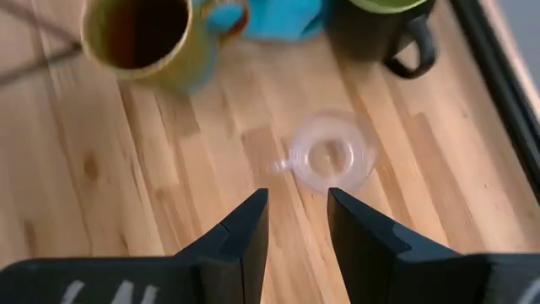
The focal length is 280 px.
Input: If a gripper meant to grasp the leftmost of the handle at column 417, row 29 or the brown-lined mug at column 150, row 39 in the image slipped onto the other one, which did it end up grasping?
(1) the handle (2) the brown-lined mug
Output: 1
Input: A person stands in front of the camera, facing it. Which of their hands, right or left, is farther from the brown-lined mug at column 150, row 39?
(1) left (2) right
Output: 1
